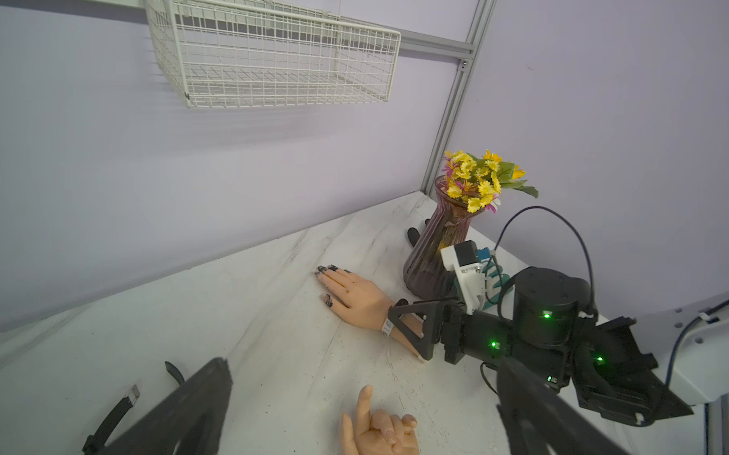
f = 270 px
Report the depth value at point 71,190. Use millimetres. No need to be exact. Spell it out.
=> three hundred sixty-four millimetres
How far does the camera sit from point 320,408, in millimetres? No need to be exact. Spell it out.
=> three hundred sixty-six millimetres
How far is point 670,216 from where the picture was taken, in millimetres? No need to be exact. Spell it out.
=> five hundred twenty-six millimetres
